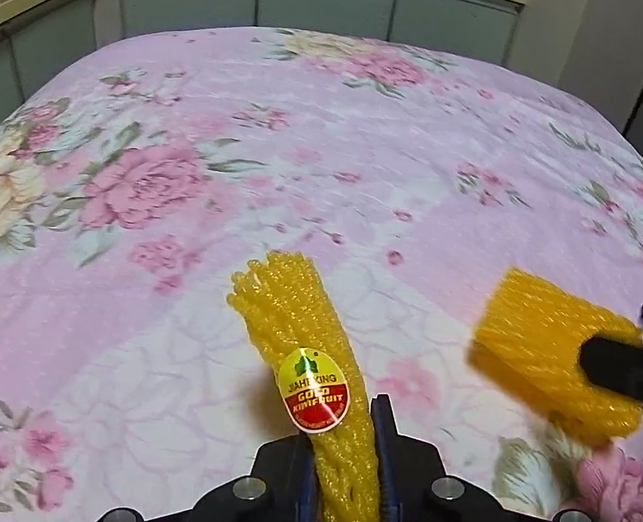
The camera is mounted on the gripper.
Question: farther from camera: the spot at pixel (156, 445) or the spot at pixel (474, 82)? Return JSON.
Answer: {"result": "spot at pixel (474, 82)"}

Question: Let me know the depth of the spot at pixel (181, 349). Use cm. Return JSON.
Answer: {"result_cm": 15.0}

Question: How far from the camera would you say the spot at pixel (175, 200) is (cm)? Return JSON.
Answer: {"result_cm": 21.2}

